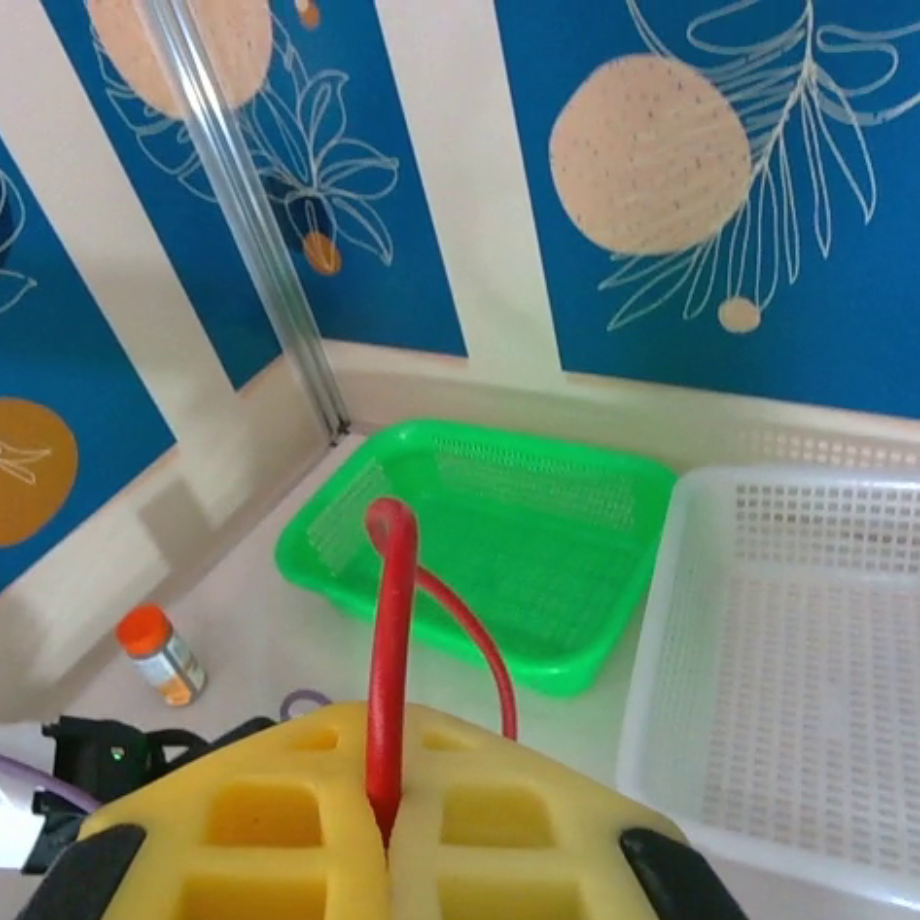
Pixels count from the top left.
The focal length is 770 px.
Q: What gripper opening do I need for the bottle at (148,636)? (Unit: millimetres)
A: About 52 millimetres across.
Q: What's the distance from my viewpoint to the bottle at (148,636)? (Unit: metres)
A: It's roughly 0.748 metres from the lens.
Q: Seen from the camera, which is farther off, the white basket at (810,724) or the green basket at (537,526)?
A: The green basket is more distant.
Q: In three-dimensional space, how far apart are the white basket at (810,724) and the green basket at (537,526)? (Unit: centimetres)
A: About 32.7 centimetres.
